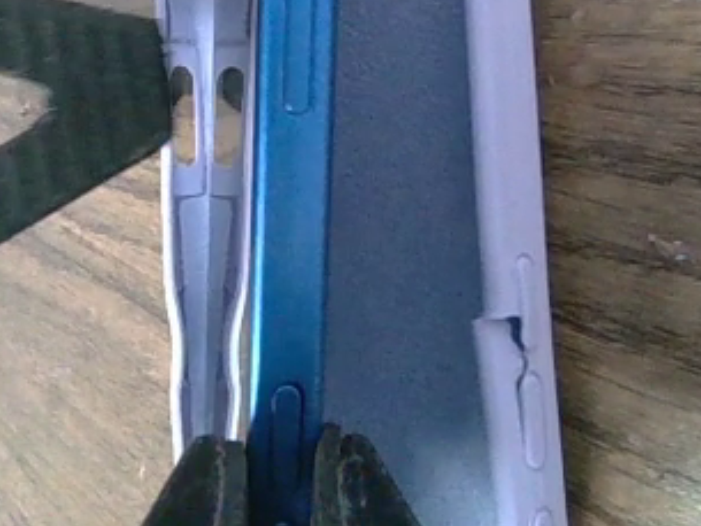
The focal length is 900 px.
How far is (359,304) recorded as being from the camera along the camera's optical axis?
0.472 feet

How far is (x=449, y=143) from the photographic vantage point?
0.13m

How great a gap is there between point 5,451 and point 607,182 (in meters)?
0.19

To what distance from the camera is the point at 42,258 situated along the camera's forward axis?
0.736 ft

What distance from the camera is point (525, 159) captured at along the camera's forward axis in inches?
4.62

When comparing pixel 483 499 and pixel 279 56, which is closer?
pixel 279 56

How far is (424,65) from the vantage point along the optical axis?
0.431 feet

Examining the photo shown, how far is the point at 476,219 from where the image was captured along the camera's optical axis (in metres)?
0.13

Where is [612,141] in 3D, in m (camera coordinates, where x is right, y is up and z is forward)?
(0.033, 0.016, 0.116)

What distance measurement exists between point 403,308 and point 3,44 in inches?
2.73

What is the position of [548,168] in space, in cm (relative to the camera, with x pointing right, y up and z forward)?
(2.6, 1.3, 12.3)

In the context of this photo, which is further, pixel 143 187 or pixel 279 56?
pixel 143 187

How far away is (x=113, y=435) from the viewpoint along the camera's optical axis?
0.669 ft

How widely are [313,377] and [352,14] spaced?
0.234 feet

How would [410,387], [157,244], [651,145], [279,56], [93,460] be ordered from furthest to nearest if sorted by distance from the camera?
[93,460]
[157,244]
[410,387]
[651,145]
[279,56]

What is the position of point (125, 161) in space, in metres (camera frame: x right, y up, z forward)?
(-0.027, 0.012, 0.107)

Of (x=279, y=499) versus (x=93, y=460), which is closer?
(x=279, y=499)

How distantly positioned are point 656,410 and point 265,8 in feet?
0.23

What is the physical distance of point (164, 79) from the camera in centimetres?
10.7

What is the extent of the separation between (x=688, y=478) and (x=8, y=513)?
0.19m

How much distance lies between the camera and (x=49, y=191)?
10.4cm

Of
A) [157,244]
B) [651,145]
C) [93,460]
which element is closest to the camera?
[651,145]

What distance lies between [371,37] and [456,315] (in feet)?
0.15
